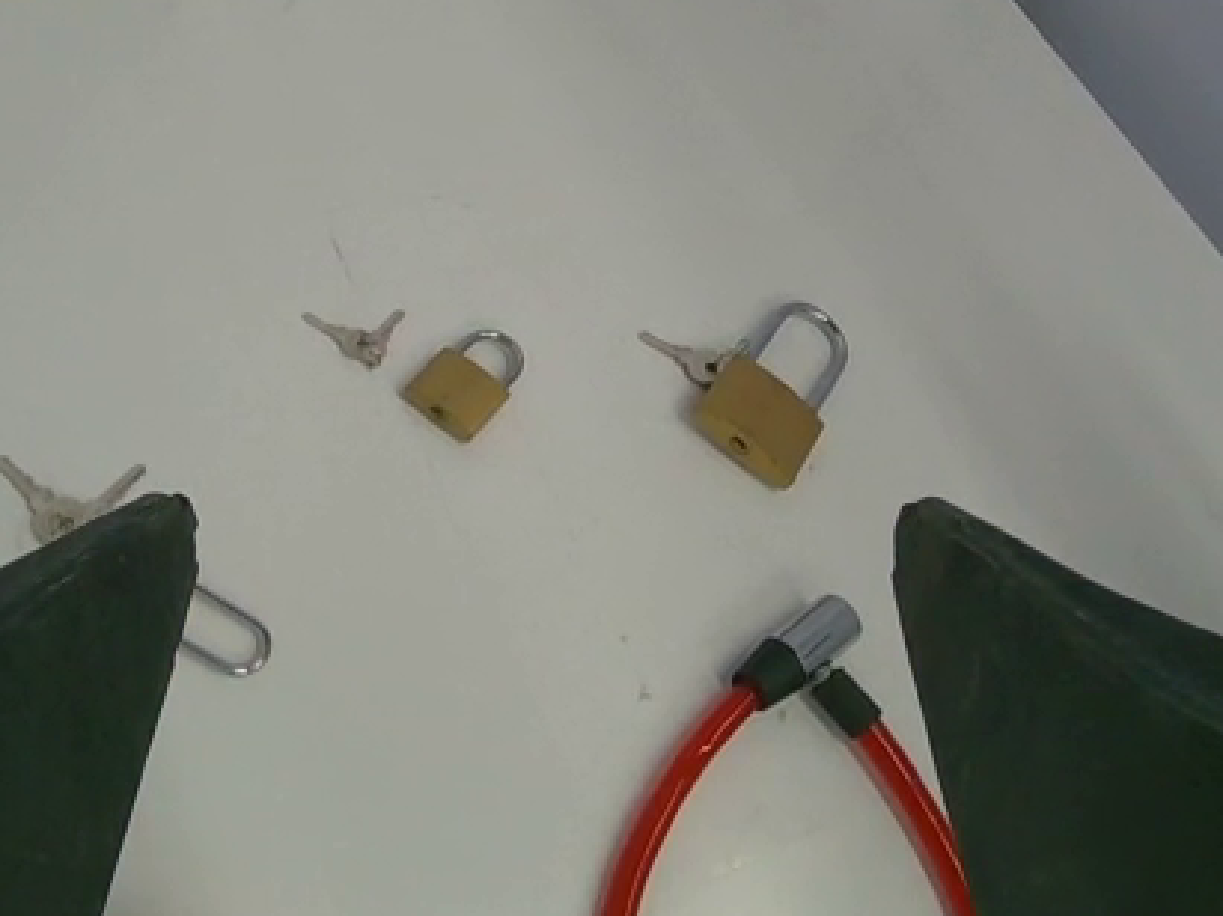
the small brass padlock at x=769, y=426 span across (millimetres) = 50
distance between the silver key at x=364, y=346 and the small brass padlock at x=769, y=426 (millimetres) = 191
